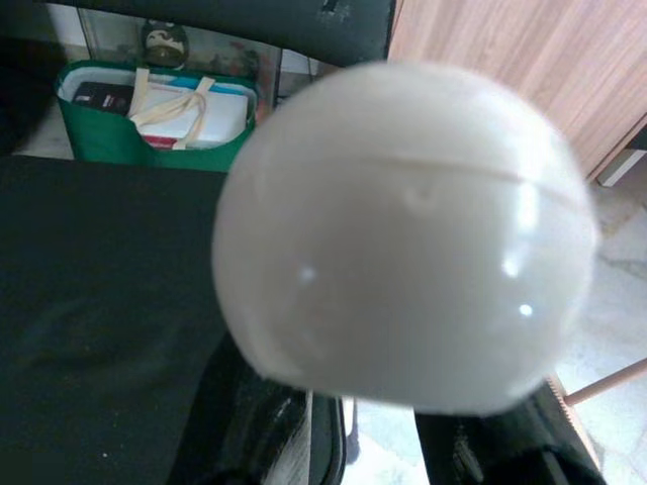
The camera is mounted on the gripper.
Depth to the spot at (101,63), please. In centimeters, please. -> Somewhere near 86.6 centimeters.
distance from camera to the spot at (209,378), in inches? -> The depth is 2.7 inches.
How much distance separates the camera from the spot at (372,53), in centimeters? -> Around 35.5 centimeters.
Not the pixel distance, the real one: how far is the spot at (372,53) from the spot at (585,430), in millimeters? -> I'd say 872 millimeters.
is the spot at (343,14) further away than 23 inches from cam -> No.
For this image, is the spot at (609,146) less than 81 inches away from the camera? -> Yes.
